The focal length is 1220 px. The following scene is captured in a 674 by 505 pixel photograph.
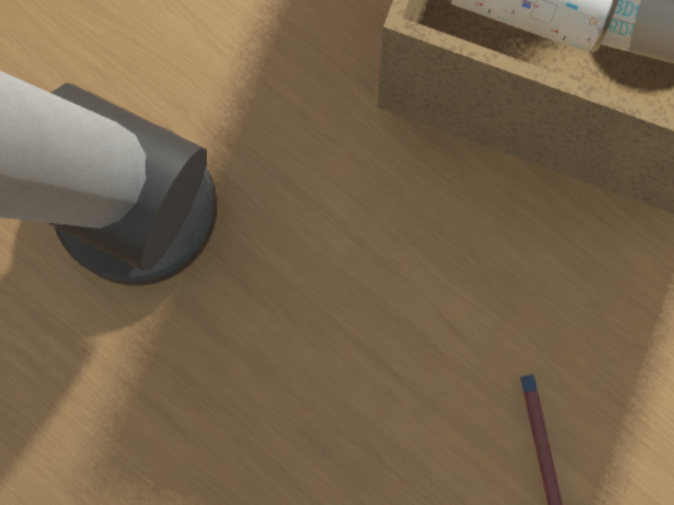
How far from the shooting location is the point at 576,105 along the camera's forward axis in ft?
2.94

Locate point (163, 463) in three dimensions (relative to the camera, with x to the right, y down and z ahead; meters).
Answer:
(-0.151, 0.183, 1.059)

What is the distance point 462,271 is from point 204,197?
0.23 metres

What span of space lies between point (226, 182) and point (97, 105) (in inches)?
7.26

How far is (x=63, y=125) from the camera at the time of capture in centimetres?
71.6

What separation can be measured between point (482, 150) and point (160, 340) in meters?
0.33

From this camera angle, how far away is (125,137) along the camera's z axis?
0.88 metres

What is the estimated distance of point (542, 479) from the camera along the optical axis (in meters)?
1.05

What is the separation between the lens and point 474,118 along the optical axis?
1025 mm

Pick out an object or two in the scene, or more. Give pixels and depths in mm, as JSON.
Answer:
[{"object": "marker", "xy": [543, 452], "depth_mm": 1044}]

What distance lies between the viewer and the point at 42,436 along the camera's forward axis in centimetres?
106.4

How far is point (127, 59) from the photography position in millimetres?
1112

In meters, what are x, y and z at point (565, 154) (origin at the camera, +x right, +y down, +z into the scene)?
(0.194, -0.083, 1.030)

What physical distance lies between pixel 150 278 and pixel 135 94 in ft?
0.58

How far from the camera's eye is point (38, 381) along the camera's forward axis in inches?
42.16
